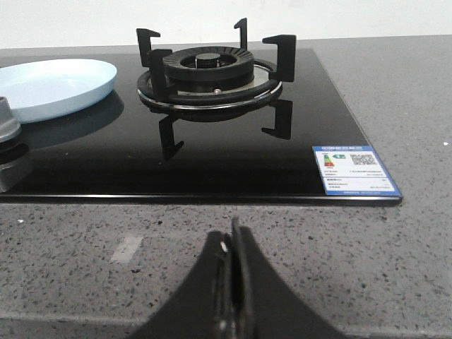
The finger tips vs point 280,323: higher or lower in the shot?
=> higher
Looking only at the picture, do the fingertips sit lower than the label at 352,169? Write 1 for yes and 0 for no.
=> 1
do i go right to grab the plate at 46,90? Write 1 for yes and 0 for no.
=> 0
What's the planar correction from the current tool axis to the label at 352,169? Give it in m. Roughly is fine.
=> 0.09 meters right, then 0.02 meters down
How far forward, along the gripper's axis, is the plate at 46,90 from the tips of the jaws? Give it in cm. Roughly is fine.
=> 34 centimeters
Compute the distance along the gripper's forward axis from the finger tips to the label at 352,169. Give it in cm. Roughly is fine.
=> 14 centimeters
